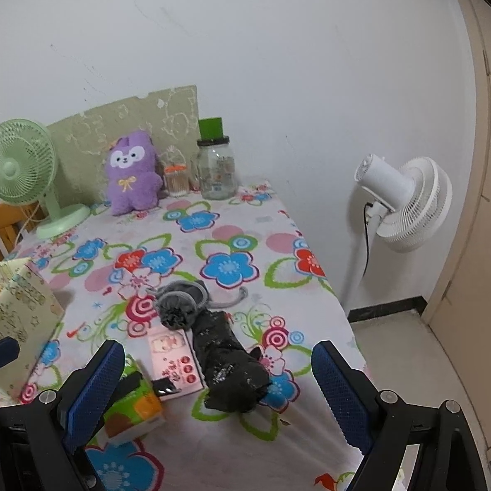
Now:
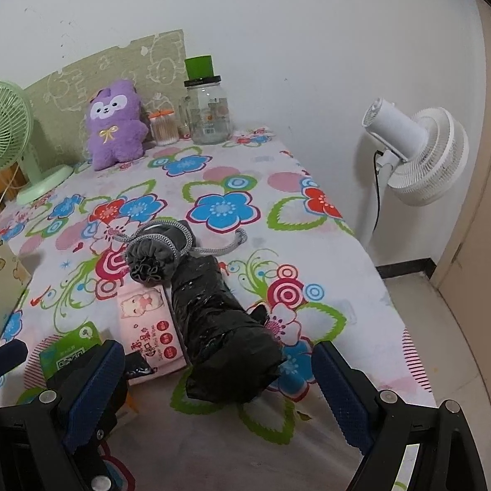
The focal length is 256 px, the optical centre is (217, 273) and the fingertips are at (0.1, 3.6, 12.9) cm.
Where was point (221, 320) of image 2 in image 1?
[230, 357]
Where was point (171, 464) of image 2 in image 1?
[191, 456]
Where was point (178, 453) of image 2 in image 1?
[196, 448]
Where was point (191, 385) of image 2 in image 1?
[206, 400]
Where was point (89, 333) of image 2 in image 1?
[129, 362]
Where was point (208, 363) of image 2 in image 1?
[219, 385]
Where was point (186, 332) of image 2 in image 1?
[204, 365]
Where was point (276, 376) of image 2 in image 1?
[265, 393]
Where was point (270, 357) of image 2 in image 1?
[262, 381]
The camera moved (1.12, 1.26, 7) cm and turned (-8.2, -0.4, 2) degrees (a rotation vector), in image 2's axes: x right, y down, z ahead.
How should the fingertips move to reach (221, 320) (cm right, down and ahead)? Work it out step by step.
In image 1: (230, 357)
Lens distortion: small
Without the rotation = (230, 357) rotated by (8.2, 0.4, -2) degrees = (234, 318)
Parallax in x = 234 − 221 = 13 px
Pixels from centre = 234 − 217 = 17 px
Depth = (focal length × move right − pixels from centre × move ahead) ÷ parallax = (256 × 1.12 − 17 × 7) ÷ 13 = (286.72 − 119) ÷ 13 = 167.72 ÷ 13 = 12.9 cm
Right of the camera = (x − centre x) × depth ÷ focal length = (221 − 217) × 12.9 ÷ 256 = 0.2 cm
Down from the camera = (y − centre y) × depth ÷ focal length = (320 − 273) × 12.9 ÷ 256 = 2.4 cm
From the fingertips = (right, down, depth) − fingertips = (0.2, 2.4, 12.9) − (0.1, 3.6, 12.9) = (0.1, -1.2, 0.0) cm
Would closing now pinch that exact spot? maybe
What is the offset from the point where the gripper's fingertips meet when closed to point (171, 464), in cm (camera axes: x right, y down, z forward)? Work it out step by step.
In image 1: (191, 456)
Lens distortion: noticeable, but triangulation still works here
Without the rotation = (191, 456) rotated by (8.2, 0.4, -2) degrees = (200, 406)
Parallax in y = 406 − 464 = -58 px
Pixels from centre = 406 − 273 = 133 px
Depth = (focal length × move down − pixels from centre × move ahead) ÷ parallax = (256 × 1.26 − 133 × 7) ÷ (-58) = (322.56 − 931) ÷ (-58) = -608.44 ÷ (-58) = 10.5 cm
Right of the camera ≈ -2.4 cm
Down from the camera ≈ 10.0 cm
From the fingertips = (right, down, depth) − fingertips = (-2.4, 10.0, 10.5) − (0.1, 3.6, 12.9) = (-2.5, 6.4, -2.4) cm
Would closing now pinch that exact spot? no
